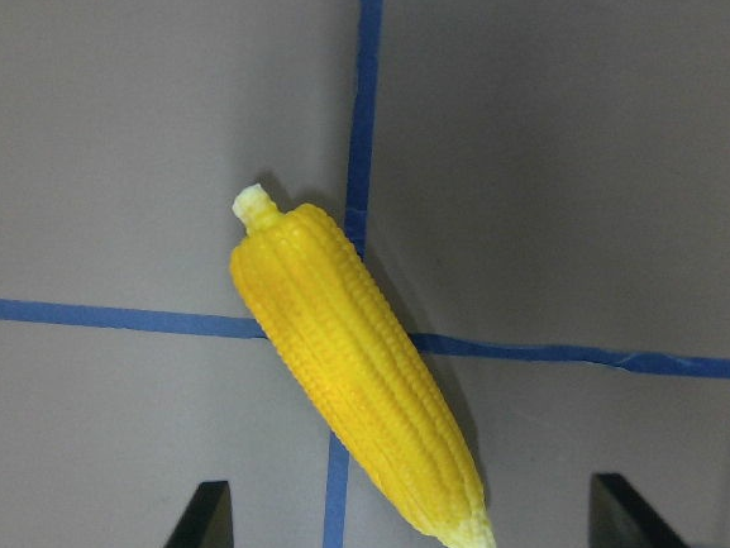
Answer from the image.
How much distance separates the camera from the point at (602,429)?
28.8 cm

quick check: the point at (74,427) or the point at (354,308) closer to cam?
The point at (354,308)

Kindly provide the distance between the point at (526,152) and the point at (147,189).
17.2 cm

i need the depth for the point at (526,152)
26.5 cm

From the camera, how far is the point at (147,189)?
26.5 cm

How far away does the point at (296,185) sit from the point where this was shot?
26.6 cm

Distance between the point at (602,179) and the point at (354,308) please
13.1 cm

